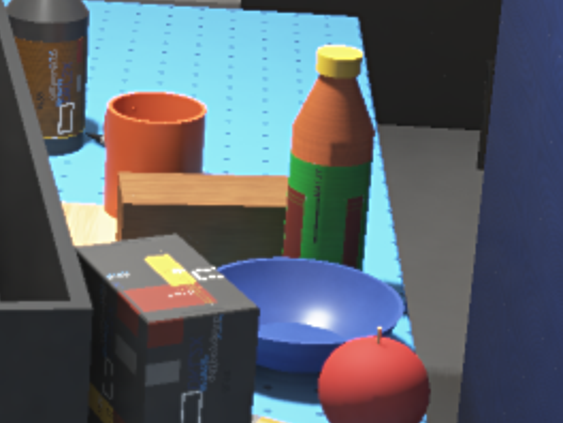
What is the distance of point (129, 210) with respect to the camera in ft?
4.55

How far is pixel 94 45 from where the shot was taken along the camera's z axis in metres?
1.90

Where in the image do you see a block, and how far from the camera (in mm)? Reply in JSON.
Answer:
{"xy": [205, 212], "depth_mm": 1396}

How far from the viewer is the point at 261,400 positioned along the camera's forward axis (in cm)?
123.9

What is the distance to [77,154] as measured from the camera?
1.62 m

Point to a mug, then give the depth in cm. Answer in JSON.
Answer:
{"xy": [150, 139], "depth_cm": 146.1}

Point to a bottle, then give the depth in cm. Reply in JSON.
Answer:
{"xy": [331, 165], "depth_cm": 133.2}

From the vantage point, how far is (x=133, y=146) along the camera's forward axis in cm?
146.6
